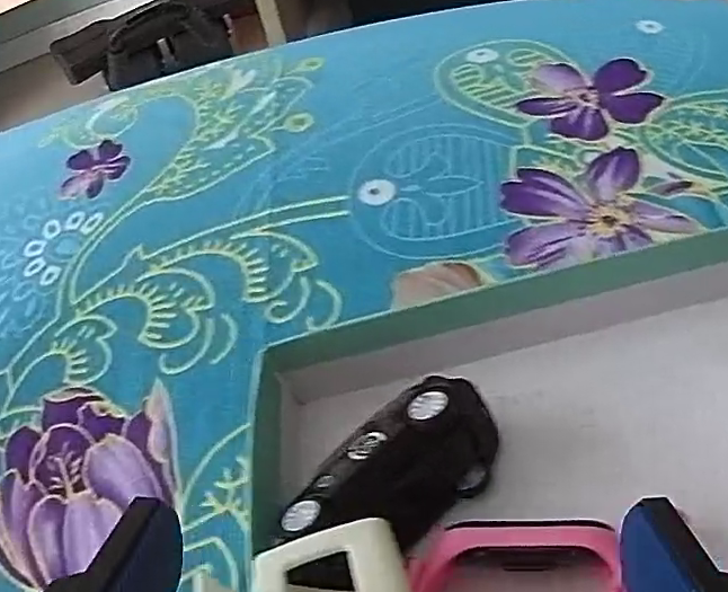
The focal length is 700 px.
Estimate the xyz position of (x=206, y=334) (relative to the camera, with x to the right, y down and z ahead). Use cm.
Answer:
(-6.0, 1.4, 25.9)

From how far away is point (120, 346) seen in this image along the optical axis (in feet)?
0.869

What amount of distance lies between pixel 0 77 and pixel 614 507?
1.836 meters

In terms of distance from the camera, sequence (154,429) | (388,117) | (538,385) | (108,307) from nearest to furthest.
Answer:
(538,385)
(154,429)
(108,307)
(388,117)

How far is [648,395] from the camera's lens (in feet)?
0.652

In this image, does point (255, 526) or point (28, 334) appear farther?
point (28, 334)

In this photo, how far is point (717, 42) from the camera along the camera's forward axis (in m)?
0.301

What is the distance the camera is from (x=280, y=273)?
0.882 feet

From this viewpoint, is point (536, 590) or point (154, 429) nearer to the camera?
point (536, 590)

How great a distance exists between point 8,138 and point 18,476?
0.835 feet

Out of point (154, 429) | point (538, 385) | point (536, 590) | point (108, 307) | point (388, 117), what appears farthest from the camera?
point (388, 117)

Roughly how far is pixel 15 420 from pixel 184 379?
78 millimetres

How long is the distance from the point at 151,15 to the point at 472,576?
100.5 centimetres

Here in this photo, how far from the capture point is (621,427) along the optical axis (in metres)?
0.194

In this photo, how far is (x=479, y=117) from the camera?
30.0cm

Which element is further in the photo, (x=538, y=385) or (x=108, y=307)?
(x=108, y=307)

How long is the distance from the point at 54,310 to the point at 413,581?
202 millimetres

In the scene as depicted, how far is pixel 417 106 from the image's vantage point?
313 mm

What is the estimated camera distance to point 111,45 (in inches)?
38.06

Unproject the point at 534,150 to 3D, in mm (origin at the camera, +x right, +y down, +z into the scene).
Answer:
(71, -62, 280)

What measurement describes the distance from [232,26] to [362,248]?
1168 mm

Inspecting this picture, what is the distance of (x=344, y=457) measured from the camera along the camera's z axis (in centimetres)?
18.1

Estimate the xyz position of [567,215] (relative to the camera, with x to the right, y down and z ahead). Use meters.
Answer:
(0.078, -0.031, 0.255)
